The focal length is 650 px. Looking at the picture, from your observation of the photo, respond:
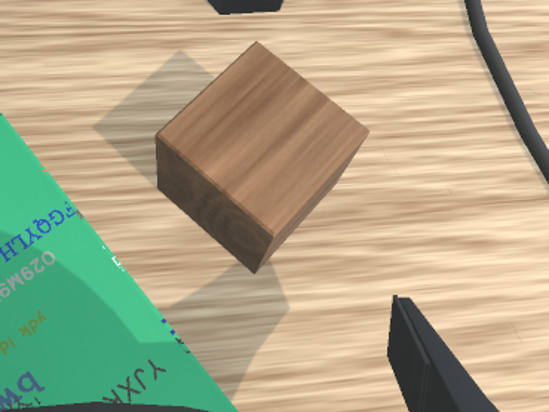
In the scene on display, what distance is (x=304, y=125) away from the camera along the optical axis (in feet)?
0.480

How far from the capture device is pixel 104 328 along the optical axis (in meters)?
0.136

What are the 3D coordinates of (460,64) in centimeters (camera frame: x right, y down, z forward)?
(5.7, -4.4, 20.1)

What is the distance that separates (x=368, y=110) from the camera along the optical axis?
19.0cm

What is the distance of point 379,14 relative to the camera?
20.3 centimetres

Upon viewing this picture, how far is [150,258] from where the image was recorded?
166 millimetres

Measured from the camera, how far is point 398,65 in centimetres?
19.7

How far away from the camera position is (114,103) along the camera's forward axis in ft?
0.587

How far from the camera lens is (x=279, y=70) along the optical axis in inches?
5.91

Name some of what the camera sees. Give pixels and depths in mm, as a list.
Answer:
- block [255,154]: 142 mm
